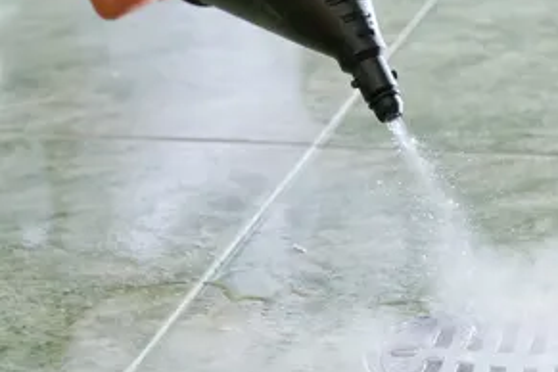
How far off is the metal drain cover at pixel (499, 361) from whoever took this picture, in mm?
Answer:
1692mm.
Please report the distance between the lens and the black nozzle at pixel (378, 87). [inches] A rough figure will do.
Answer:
69in.
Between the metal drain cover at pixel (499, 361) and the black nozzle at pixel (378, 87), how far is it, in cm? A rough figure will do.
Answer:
18cm.
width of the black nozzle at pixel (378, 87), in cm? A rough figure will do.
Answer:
2cm.
